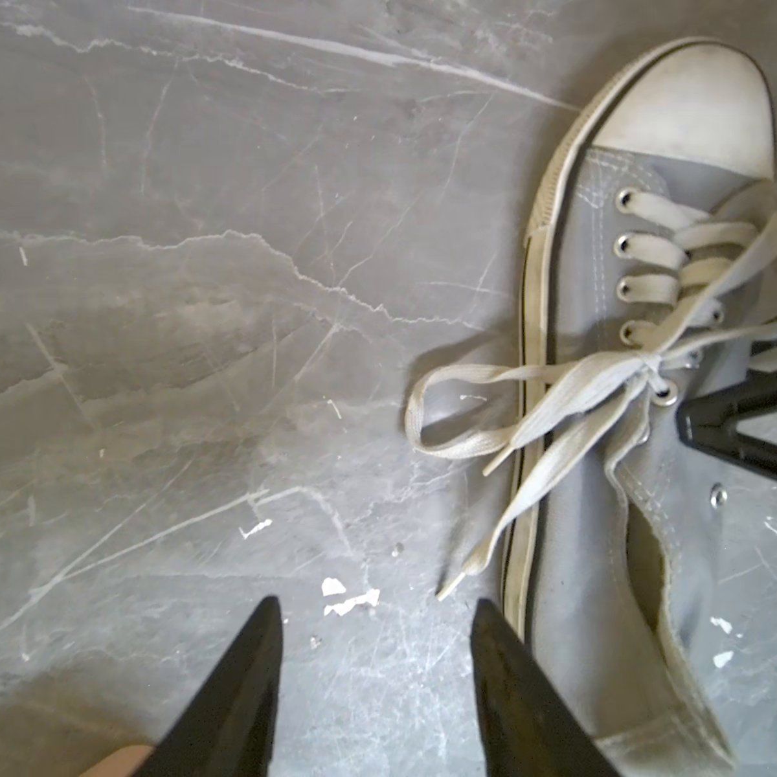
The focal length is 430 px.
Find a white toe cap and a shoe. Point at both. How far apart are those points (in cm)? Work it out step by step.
White toe cap: pixel (693, 111), depth ≈ 18.7 cm
Shoe: pixel (662, 238), depth ≈ 18.4 cm
Offset in the image plane ≈ 5.4 cm
Depth offset = 18.7 − 18.4 = 0.3 cm
Distance = √(offset in the image plane² + depth offset²) = √(5.4² + 0.3²) = 5.4 cm
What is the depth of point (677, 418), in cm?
17.0
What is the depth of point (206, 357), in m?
0.18
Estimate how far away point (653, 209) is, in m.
0.19
